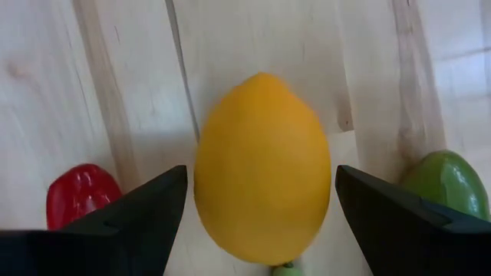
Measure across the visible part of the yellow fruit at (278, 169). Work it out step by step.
True span: about 5.2 cm
Opposite edges: (197, 159), (330, 177)
Span in the image = sqrt((330 - 197)^2 + (177 - 159)^2) = 134 px
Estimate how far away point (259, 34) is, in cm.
13.1
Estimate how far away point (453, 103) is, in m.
0.148
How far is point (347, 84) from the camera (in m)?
0.139
